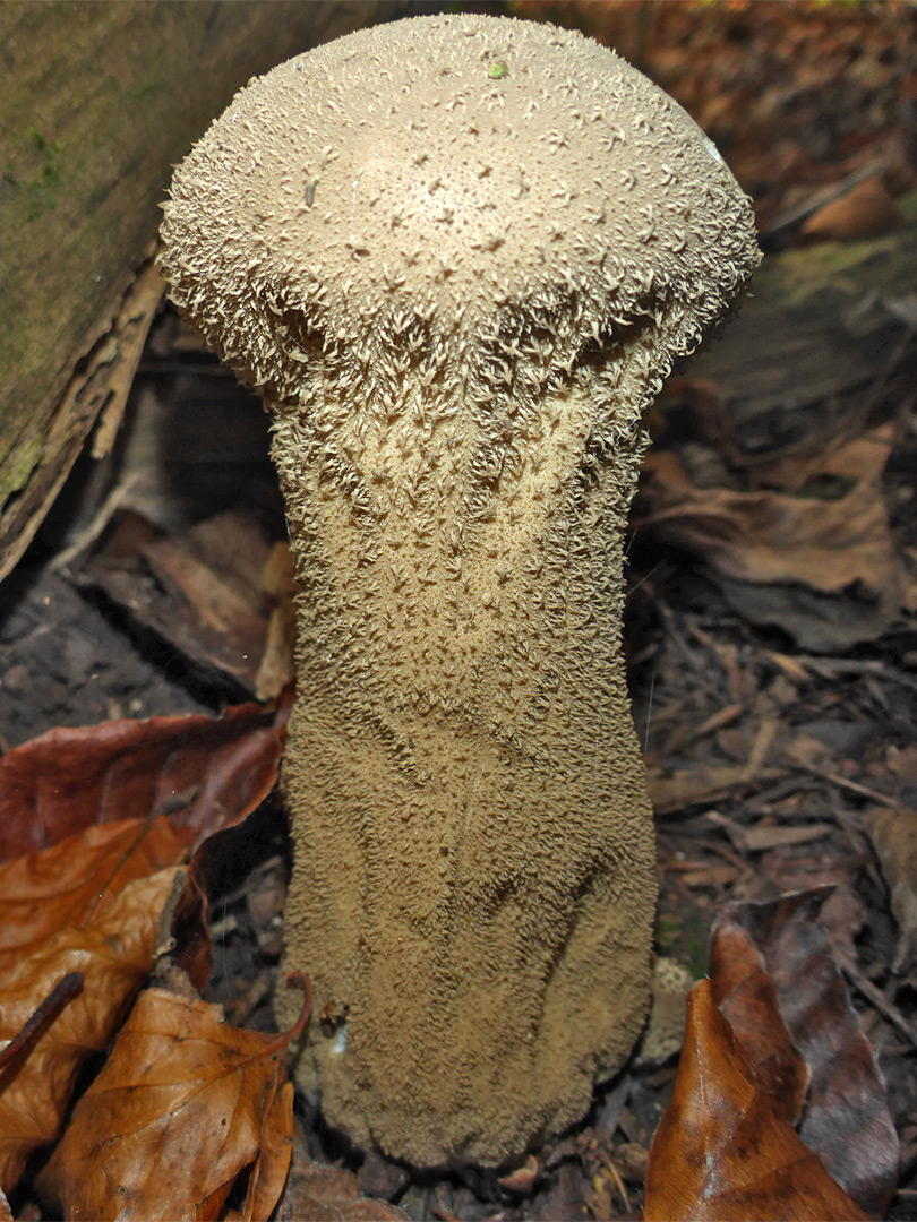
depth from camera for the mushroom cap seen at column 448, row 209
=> 11.5 cm
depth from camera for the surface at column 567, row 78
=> 12.2 cm
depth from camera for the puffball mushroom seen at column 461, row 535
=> 12.8 cm
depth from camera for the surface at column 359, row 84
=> 12.3 cm
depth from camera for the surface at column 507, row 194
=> 11.5 cm
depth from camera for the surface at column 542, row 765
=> 13.7 cm
